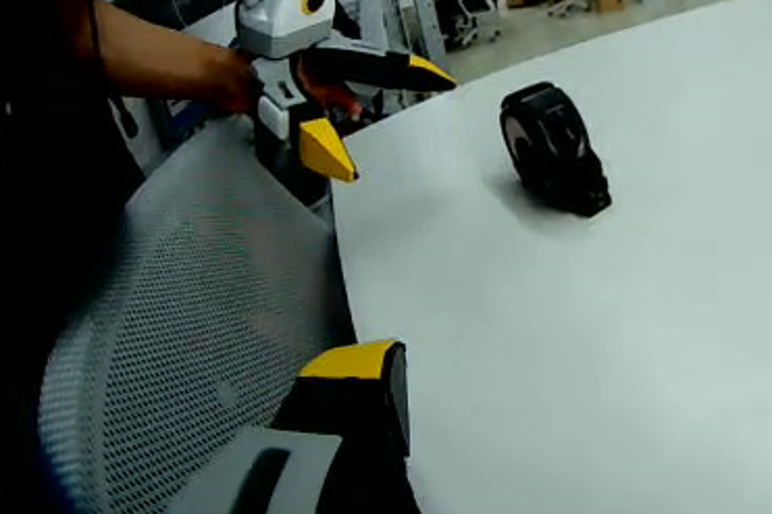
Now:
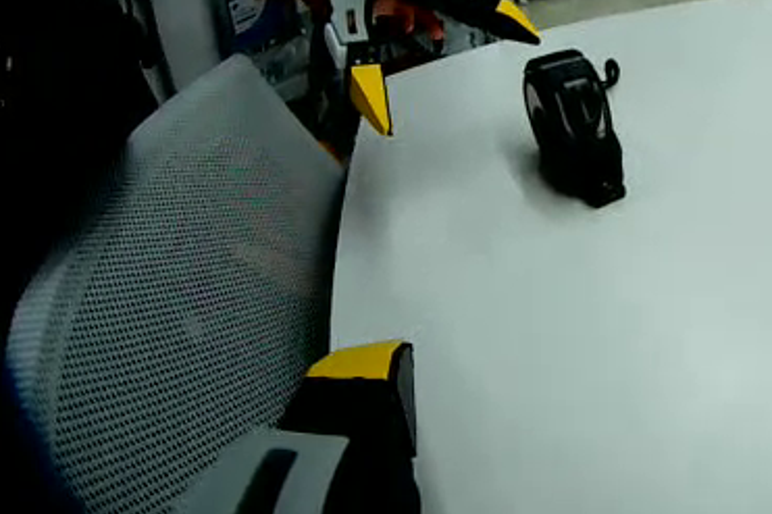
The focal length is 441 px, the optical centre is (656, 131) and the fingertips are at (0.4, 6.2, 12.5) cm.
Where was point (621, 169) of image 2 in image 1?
[605, 180]
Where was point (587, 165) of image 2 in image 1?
[575, 180]
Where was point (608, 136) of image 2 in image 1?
[587, 154]
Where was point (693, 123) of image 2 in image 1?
[653, 136]
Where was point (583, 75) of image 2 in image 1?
[560, 102]
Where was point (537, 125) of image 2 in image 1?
[519, 154]
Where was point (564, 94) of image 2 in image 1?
[547, 120]
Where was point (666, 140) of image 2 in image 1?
[632, 156]
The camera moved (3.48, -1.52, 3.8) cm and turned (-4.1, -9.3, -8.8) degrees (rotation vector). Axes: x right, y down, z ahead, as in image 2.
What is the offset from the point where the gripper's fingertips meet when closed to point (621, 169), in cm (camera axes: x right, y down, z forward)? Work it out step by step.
Match in image 1: (605, 180)
Lens distortion: small
Corrected for the turn = (605, 180) rotated by (4.1, 9.3, 8.8) degrees = (672, 145)
Disparity in x = 672 - 621 = 51 px
Pixels from centre = 672 - 656 = 16 px
Depth = (focal length * move right - pixels from centre * move ahead) / disparity = (441 * 3.48 - 16 * 3.8) / 51 = (1534.68 - 60.8) / 51 = 1473.88 / 51 = 28.9 cm
Right of the camera = (x - centre x) * depth / focal length = (621 - 656) * 28.9 / 441 = -2.3 cm
Down from the camera = (y - centre y) * depth / focal length = (169 - 131) * 28.9 / 441 = 2.5 cm
From the fingertips = (right, down, depth) - fingertips = (-2.3, 2.5, 28.9) - (0.4, 6.2, 12.5) = (-2.7, -3.7, 16.4) cm
Between the fingers? no
